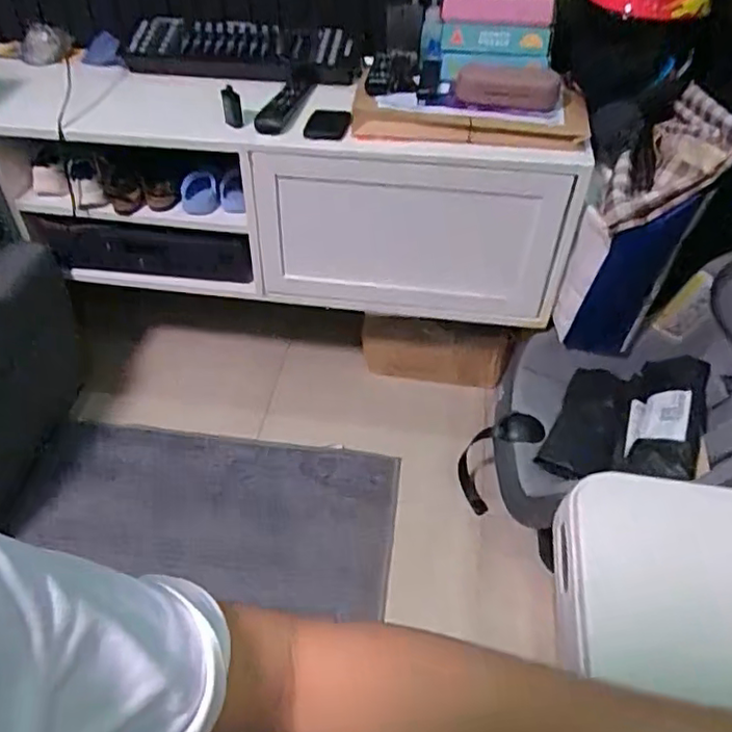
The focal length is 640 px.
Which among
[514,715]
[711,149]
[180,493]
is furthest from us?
[180,493]

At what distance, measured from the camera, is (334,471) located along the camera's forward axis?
137.4 cm

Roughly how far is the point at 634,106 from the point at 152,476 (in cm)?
117.8

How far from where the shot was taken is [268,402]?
148.6 cm

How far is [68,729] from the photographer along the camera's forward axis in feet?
0.84

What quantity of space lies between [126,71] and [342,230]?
52.5 centimetres

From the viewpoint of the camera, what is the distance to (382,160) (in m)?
1.09

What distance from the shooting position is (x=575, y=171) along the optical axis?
1.04 metres

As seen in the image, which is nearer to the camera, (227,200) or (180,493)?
(227,200)

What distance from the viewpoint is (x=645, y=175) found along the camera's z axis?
1.09 m

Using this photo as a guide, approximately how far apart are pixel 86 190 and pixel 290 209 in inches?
15.39

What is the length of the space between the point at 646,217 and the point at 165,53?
930mm

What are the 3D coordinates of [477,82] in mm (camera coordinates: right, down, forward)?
(184, -469, 1070)

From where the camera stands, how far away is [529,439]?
121.7 centimetres

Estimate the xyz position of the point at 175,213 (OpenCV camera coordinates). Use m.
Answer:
(-0.363, -0.289, 1.202)

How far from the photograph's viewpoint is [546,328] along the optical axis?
4.124ft

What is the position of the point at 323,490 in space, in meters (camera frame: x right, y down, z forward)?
(-0.090, 0.264, 1.353)

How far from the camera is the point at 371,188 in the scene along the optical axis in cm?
111.8

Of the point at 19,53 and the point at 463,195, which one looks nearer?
the point at 463,195

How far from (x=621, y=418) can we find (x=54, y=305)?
45.10 inches

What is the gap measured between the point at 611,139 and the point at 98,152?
2.904 ft

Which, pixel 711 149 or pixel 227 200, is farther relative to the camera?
pixel 227 200

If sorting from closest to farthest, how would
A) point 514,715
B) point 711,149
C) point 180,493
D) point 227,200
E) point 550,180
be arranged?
point 514,715
point 711,149
point 550,180
point 227,200
point 180,493
